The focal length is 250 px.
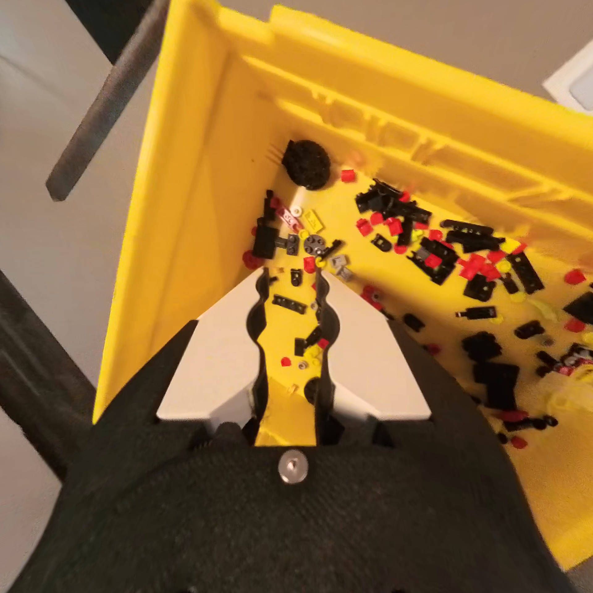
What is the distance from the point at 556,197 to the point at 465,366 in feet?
0.423

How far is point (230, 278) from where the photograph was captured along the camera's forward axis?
203 millimetres

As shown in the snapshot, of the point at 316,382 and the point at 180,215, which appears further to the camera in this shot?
the point at 316,382

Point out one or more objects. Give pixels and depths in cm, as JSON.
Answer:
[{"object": "small black plate", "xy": [288, 303], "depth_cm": 20.2}, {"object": "yellow bin", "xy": [199, 160], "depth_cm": 12.0}]

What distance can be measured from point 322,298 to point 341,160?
9.7 centimetres

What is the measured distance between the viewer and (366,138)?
118 millimetres

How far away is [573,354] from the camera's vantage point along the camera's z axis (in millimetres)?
160

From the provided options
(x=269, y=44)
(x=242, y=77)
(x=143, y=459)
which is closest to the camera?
(x=143, y=459)

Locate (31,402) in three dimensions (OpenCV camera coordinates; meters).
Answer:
(-1.766, 0.708, 1.655)

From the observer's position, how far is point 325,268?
0.190 metres

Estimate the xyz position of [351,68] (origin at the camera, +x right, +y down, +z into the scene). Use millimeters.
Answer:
(18, -73, 79)

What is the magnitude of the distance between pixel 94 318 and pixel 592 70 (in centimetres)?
42.5

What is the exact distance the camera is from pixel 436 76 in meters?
0.069

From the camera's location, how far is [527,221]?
4.78 inches

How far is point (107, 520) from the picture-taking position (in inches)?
1.70

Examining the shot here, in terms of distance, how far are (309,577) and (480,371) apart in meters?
0.188

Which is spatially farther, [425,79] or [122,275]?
[122,275]

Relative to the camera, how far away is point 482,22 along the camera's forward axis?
137mm
